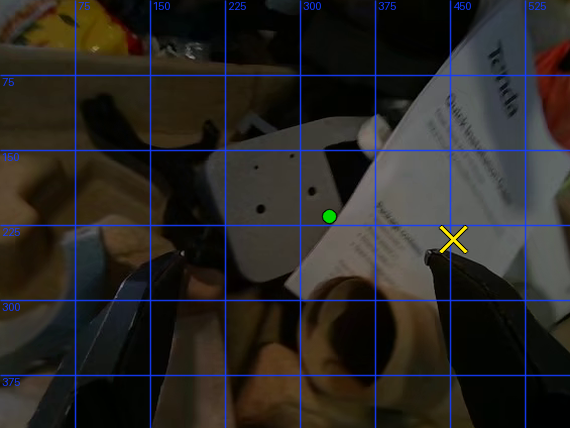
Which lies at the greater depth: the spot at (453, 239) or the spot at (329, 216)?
The spot at (453, 239).
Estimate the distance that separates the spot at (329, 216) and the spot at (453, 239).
6.0 centimeters.
